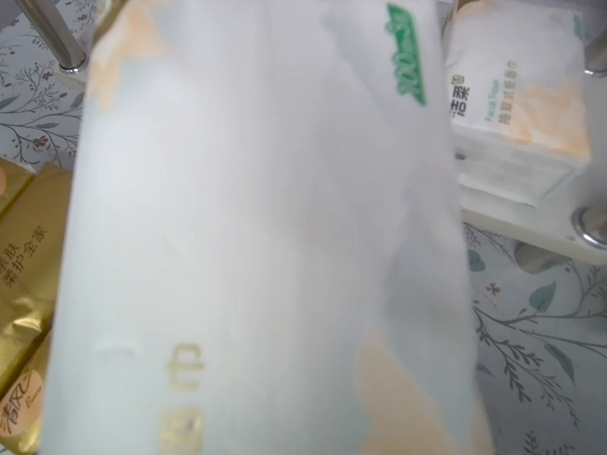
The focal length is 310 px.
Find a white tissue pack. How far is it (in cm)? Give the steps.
Location: (514, 45)
Endpoints: (510, 1), (524, 203)
Apparent span = √((524 - 510)² + (203 - 1)²) = 202 px
Actual span ≈ 13.9 cm
Distance = focal length · actual span / apparent span = 310 · 13.9 / 202 = 21.3 cm
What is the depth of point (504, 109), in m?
0.183
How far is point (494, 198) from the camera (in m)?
0.222
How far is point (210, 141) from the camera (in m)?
0.062
